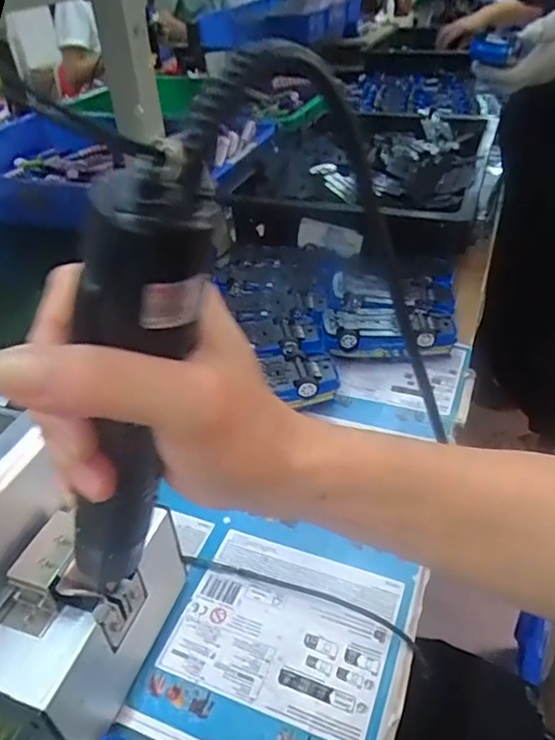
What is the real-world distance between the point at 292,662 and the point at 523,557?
0.166 meters

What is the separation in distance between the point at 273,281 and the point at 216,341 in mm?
477

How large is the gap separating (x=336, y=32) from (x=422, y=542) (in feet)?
7.393

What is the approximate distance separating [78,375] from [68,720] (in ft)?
0.878

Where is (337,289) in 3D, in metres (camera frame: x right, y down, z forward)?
(0.065, -0.087, 0.626)

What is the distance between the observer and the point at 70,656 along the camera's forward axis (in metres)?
0.284

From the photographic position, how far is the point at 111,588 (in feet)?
1.051

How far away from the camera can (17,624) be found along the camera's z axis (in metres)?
0.299

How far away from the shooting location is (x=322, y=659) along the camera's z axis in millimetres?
355

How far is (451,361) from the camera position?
1.906 feet

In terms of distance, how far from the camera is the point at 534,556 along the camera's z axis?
0.867ft

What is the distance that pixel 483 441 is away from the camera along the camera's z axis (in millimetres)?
1489

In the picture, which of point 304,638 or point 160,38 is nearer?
point 304,638

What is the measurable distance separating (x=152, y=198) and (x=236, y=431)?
79mm

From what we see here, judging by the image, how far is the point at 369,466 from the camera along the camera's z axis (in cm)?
24.4

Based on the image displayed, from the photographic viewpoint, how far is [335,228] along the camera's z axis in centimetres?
71.5

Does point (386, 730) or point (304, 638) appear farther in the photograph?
point (304, 638)

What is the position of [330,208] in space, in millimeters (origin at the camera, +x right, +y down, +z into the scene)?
(66, -200, 711)

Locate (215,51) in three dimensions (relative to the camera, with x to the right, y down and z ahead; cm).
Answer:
(-23.1, -118.6, 214.1)

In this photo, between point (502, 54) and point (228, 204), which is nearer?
point (502, 54)

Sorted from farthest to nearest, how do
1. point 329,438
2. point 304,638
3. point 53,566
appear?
point 304,638 > point 53,566 > point 329,438

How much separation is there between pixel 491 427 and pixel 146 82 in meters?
1.155

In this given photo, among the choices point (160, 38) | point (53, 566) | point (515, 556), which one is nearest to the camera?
point (515, 556)
